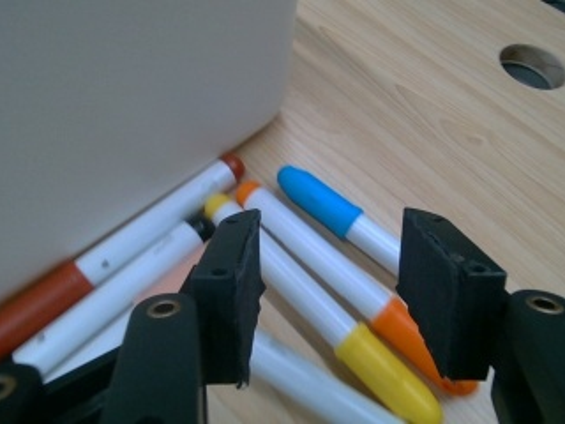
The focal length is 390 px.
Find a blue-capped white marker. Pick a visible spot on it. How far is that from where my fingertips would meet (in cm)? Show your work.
Where the fingertips would meet: pixel (329, 234), depth ≈ 11.2 cm
Blue-capped white marker: pixel (315, 196), depth ≈ 18.7 cm
Forward = object depth - fingertip depth = 18.7 - 11.2 = 7.5 cm
Right of the fingertips ≈ -0.1 cm
Down from the fingertips ≈ -1.4 cm
Total distance = sqrt(forward^2 + right^2 + down^2) = sqrt(7.5^2 + (-0.1)^2 + (-1.4)^2) = 7.6 cm
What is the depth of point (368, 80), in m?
0.255
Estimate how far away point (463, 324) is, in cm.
7.0
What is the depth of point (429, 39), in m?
0.283
